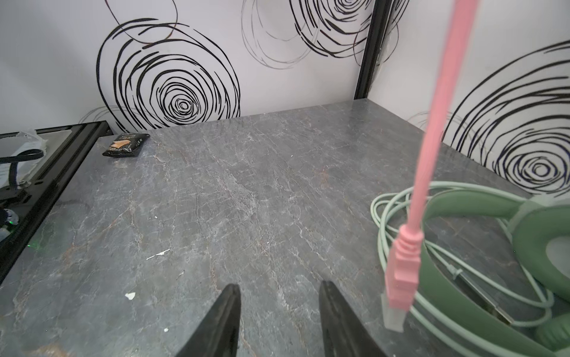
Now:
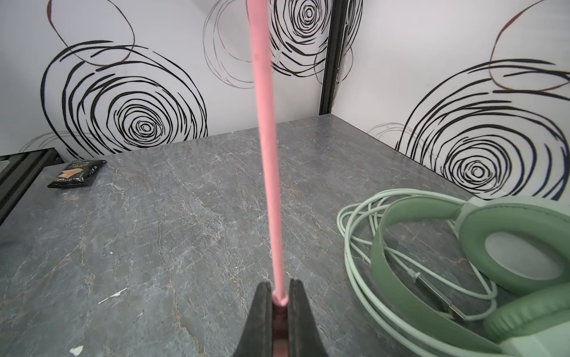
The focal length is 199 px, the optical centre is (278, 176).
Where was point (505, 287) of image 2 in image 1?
[564, 297]
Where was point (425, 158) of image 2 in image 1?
[474, 151]
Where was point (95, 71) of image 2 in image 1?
[142, 49]
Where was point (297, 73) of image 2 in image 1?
[334, 54]
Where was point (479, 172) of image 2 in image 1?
[543, 170]
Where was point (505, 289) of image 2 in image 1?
[564, 299]
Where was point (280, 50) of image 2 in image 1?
[319, 28]
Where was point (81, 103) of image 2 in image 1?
[129, 80]
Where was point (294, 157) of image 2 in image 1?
[327, 142]
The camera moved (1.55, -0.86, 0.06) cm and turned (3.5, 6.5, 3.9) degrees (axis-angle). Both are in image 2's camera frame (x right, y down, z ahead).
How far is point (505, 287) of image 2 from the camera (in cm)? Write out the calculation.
In image 1: (564, 297)
Lens distortion: small, but non-square pixels can throw off triangulation
Depth by eye ≈ 22.1 cm
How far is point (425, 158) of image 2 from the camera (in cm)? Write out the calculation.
In image 1: (474, 151)
Lens distortion: small
Corrected for the turn = (474, 151) rotated by (-3.5, -6.5, -3.9) degrees = (431, 154)
Disparity in x = 431 - 425 = 6 px, too small to triangulate
Depth by eye ≈ 45.4 cm
